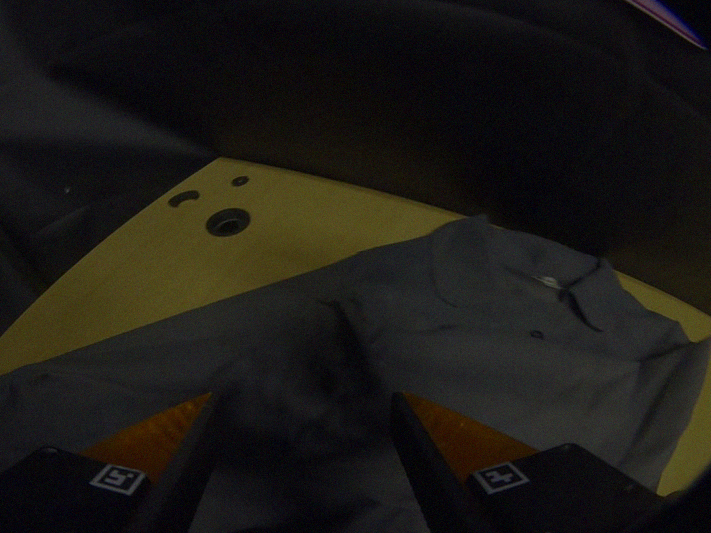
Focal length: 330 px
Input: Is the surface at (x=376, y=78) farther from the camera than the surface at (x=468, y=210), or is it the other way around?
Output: Given the surface at (x=376, y=78) and the surface at (x=468, y=210), the farther one from the lens is the surface at (x=468, y=210).
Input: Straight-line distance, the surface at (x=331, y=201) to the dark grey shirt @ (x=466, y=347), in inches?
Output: distance from the surface at (x=331, y=201) to the dark grey shirt @ (x=466, y=347) is roughly 9.6 in
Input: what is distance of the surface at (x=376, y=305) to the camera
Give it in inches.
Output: From where the picture was taken, the surface at (x=376, y=305) is about 10.2 in away.
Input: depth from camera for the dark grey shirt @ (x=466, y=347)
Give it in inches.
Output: The range from the camera to the dark grey shirt @ (x=466, y=347) is 9.6 in.
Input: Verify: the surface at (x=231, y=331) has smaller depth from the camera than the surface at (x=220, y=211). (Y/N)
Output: Y
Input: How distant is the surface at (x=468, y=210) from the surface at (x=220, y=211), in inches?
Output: The actual distance between the surface at (x=220, y=211) and the surface at (x=468, y=210) is close to 11.7 in.
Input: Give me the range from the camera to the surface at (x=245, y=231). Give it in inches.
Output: The depth of the surface at (x=245, y=231) is 13.5 in.
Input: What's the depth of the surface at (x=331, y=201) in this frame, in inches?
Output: In this image, the depth of the surface at (x=331, y=201) is roughly 15.1 in.
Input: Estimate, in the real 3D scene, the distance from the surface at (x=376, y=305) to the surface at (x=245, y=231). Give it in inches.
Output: The estimated distance from the surface at (x=245, y=231) to the surface at (x=376, y=305) is 7.2 in.
